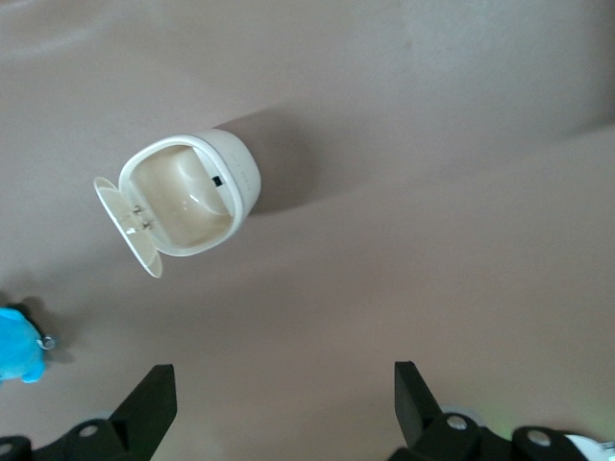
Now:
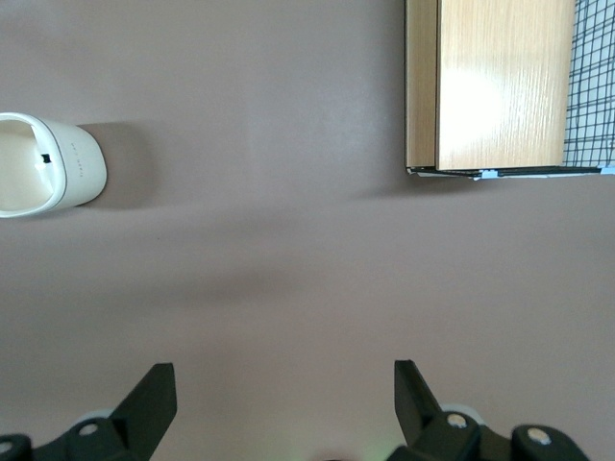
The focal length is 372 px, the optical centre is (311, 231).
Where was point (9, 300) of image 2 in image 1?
[193, 319]
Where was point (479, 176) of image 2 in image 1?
out of view
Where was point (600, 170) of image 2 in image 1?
out of view
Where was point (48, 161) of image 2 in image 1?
[220, 184]
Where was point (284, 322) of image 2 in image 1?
[487, 295]
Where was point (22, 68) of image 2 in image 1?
[144, 77]
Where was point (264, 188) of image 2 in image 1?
[447, 148]
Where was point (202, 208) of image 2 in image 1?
[374, 188]
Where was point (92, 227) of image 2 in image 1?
[256, 234]
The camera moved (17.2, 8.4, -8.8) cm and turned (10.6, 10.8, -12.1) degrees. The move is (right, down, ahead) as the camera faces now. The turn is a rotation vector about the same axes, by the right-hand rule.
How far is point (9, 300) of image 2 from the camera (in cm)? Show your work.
In image 1: (193, 319)
Lens distortion: small
Without the rotation = (193, 319) rotated by (-10.6, -10.8, 12.1) degrees = (73, 368)
Parallax in y = 368 - 300 = 68 px
Pixels from centre = 368 - 231 = 137 px
Depth = (focal length * move down - pixels from centre * move ahead) / parallax = (372 * 8.4 - 137 * (-8.8)) / 68 = (3124.8 - (-1205.6)) / 68 = 4330.4 / 68 = 63.7 cm
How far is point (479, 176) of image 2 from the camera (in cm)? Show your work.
In image 1: out of view, so can't triangulate
Depth by eye: about 37.1 cm
